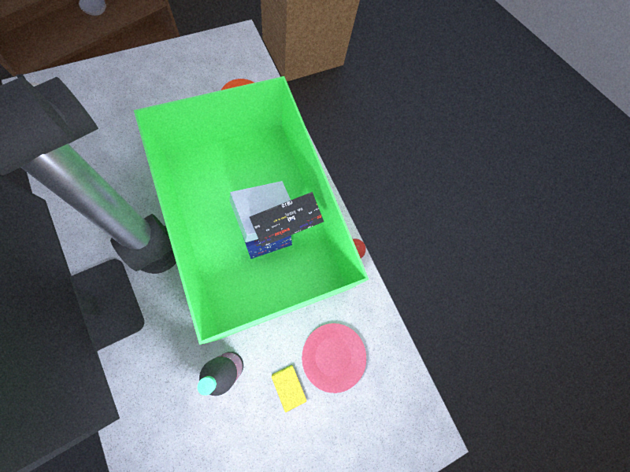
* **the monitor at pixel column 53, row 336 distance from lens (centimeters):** 62.0
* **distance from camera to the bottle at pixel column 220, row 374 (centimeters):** 64.6
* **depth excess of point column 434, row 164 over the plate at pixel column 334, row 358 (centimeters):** 115.2
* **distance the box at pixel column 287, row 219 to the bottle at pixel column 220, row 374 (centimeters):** 38.7
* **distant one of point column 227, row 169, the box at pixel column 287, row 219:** point column 227, row 169
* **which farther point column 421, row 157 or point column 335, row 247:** point column 421, row 157
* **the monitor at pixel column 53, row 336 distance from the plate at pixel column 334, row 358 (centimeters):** 64.8
